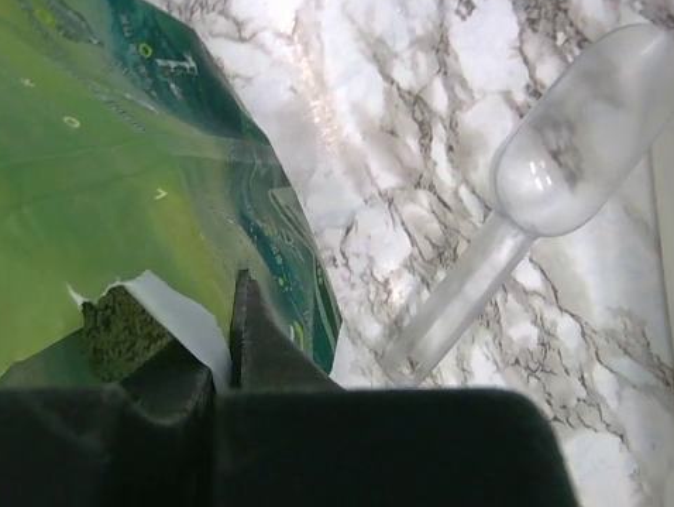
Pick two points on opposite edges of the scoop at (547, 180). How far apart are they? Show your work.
True size ≈ 25.1 cm
Edges: (385, 370), (672, 34)
Apparent size = sqrt((672 - 385)^2 + (370 - 34)^2) = 442 px
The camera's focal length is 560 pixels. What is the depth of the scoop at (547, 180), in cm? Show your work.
Distance = focal length * true size / apparent size = 560 * 25.1 / 442 = 31.8 cm
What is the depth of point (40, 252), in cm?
9.4
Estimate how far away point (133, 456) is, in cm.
4.2
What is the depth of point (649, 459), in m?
0.33
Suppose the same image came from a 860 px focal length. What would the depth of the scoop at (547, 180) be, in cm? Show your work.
Distance = focal length * true size / apparent size = 860 * 25.1 / 442 = 48.8 cm
